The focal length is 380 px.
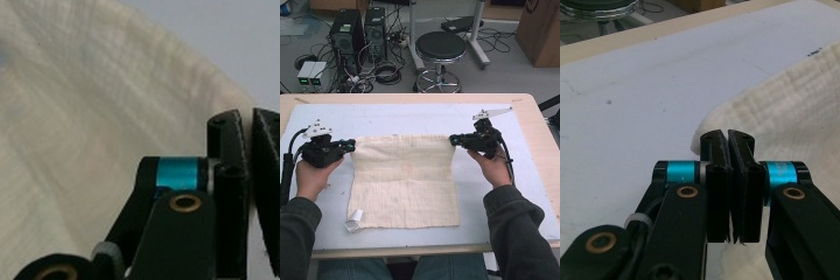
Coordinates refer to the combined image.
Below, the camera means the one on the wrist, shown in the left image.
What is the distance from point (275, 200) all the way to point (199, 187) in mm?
17

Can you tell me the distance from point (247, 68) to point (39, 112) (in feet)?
0.527

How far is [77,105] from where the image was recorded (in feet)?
0.909

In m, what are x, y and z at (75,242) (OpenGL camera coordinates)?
(-0.035, -0.058, -0.225)

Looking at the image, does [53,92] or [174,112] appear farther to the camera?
[53,92]

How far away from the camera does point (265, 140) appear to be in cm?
9.0

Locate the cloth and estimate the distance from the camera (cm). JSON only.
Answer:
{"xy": [54, 84], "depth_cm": 29.2}

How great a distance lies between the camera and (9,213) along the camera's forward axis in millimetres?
256

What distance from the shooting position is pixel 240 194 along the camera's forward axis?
0.076 m

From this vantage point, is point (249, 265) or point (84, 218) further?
point (84, 218)

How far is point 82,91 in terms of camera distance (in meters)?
0.264

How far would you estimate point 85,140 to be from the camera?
0.266 m

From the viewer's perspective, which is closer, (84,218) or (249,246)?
(249,246)

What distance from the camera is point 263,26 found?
0.273 metres

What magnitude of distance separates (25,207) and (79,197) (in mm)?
37

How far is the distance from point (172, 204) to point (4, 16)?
0.257 metres

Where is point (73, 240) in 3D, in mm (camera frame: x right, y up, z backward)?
(-36, -57, -226)

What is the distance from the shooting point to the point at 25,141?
11.46 inches
